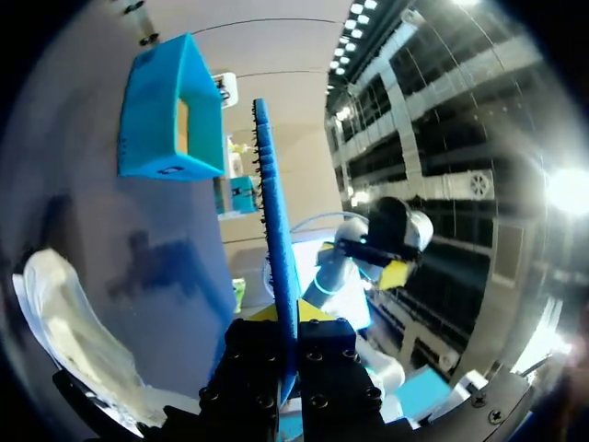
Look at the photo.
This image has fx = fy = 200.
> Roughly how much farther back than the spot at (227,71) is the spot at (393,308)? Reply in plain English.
The spot at (393,308) is 349.7 cm farther back.
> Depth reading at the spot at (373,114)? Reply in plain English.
The camera is 459.7 cm from the spot at (373,114).
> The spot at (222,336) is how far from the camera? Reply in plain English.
65.0 cm from the camera.
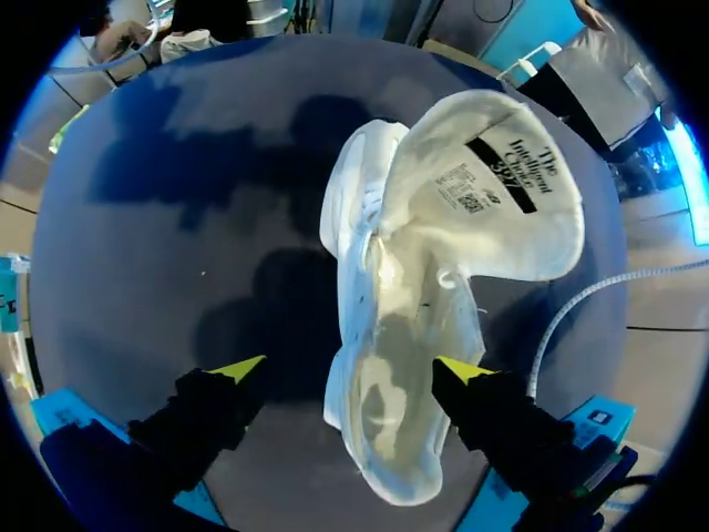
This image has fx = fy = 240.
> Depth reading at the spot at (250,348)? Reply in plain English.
The camera is 19.2 cm from the spot at (250,348).
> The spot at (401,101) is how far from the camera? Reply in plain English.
23.1 cm from the camera.
